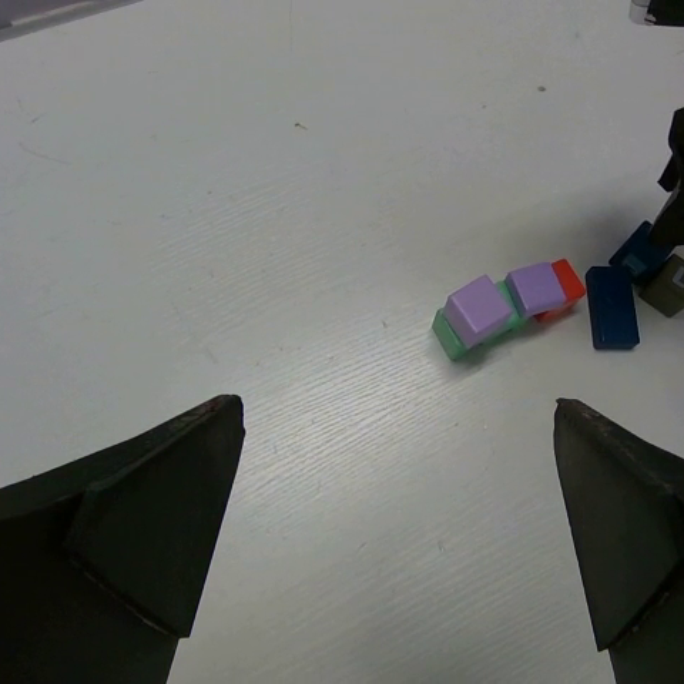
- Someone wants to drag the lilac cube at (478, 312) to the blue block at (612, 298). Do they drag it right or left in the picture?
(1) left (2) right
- (2) right
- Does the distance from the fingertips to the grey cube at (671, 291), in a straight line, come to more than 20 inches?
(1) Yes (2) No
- (2) No
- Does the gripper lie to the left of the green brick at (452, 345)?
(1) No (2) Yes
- (2) Yes
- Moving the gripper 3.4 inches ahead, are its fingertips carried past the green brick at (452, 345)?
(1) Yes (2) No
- (2) No
